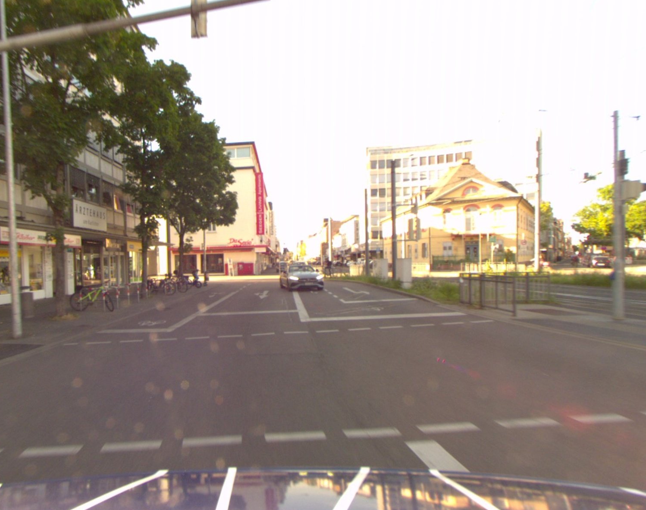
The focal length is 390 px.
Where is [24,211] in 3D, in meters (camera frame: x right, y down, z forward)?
(-12.54, -1.89, 14.21)

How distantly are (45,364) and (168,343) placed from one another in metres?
2.50

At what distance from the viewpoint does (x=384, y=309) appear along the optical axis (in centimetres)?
1201

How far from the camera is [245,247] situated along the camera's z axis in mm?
47162

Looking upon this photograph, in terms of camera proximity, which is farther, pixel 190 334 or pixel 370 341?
pixel 190 334

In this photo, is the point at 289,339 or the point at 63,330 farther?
the point at 63,330

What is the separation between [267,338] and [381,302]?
21.2 feet

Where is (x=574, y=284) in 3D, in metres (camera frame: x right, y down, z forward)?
(10.89, 1.40, 20.91)

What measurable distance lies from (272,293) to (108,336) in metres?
9.82

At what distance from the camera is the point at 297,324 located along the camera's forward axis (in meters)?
9.62

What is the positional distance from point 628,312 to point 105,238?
65.1 ft

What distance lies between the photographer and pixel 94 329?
935 centimetres

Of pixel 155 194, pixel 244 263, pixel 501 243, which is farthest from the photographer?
pixel 501 243

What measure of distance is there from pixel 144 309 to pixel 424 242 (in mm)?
50918

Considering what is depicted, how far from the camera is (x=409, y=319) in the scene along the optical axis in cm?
1026

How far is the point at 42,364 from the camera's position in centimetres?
602

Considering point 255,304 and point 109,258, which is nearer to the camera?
point 255,304

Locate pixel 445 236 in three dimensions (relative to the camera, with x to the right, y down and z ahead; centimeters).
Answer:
(1504, -229, 5690)

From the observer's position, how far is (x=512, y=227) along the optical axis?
55492mm

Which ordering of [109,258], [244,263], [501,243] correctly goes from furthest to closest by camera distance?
[501,243] → [244,263] → [109,258]

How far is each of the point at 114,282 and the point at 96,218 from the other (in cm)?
704

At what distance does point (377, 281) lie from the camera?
21623 millimetres

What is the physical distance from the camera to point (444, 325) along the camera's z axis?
9.39 m
